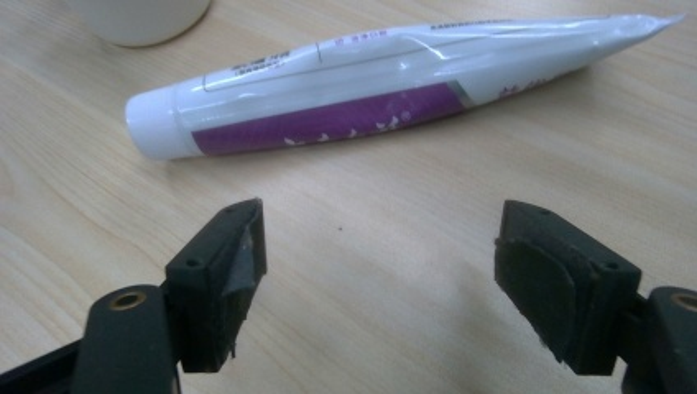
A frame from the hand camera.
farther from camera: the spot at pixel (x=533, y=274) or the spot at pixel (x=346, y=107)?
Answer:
the spot at pixel (x=346, y=107)
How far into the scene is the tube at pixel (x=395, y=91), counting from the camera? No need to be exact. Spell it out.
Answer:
five inches
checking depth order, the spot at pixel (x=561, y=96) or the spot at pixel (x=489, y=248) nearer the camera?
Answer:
the spot at pixel (x=489, y=248)
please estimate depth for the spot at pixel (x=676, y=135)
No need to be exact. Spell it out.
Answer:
six inches
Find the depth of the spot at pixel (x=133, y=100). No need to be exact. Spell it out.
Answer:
five inches
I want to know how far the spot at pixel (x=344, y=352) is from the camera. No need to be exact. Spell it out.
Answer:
five inches
